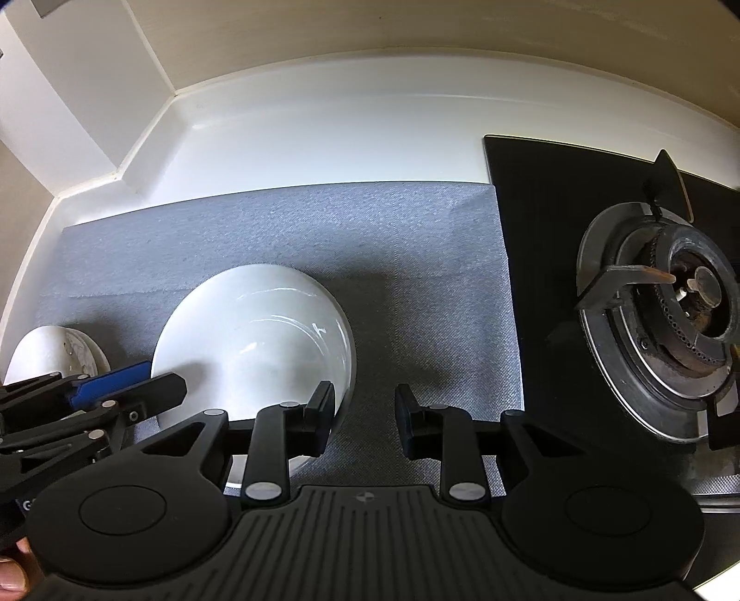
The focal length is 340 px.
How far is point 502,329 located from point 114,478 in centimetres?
20.2

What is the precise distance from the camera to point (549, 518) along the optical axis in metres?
0.047

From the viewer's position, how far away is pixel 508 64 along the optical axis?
27.3cm

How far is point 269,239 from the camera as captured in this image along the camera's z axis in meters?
0.262

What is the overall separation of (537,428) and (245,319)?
143mm

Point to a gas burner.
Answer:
(666, 315)

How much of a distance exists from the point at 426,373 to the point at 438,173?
171mm

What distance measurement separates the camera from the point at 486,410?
0.615 feet

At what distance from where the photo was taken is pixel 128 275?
0.889 ft

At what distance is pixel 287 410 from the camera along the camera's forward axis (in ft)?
0.320

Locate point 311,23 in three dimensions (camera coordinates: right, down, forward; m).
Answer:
(-0.054, -0.292, 0.261)

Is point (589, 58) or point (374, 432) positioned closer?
point (374, 432)

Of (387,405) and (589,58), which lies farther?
(589,58)

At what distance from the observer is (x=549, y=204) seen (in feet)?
0.803

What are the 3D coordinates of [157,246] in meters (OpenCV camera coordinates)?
(-0.192, -0.058, 0.278)

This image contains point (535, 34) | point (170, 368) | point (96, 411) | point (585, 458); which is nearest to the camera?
point (585, 458)

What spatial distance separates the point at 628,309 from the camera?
0.191m

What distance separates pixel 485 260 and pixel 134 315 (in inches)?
11.27
